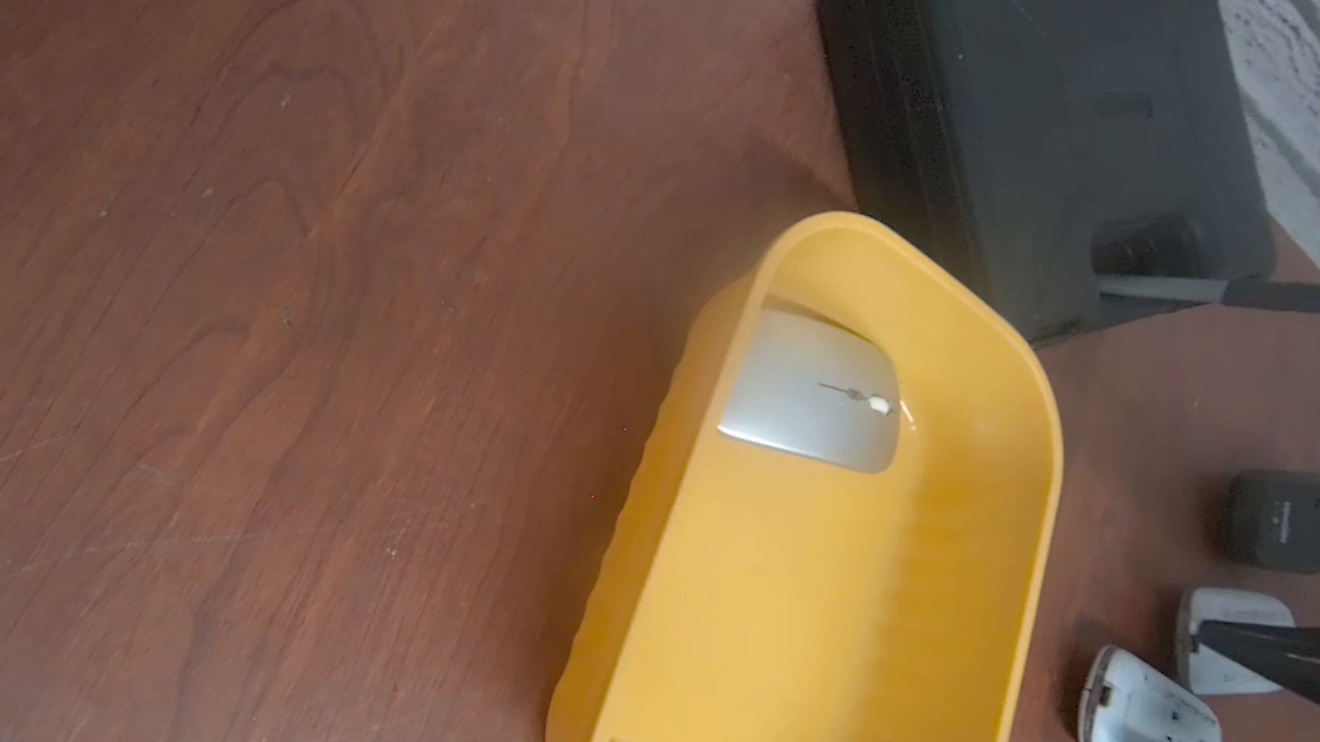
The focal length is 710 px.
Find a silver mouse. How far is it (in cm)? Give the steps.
Pixel: (807, 402)
Edge pixels: (802, 455), (838, 328)
Size in pixels = √((838 - 802)² + (455 - 328)²) = 132 px
Actual size ≈ 5.5 cm
Distance from the camera = focal length · actual size / size in pixels = 710 · 5.5 / 132 = 29.6 cm
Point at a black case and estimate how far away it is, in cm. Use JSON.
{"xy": [1050, 105], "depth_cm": 32.7}
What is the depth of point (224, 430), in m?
0.239
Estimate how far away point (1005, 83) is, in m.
0.313
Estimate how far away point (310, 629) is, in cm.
24.4
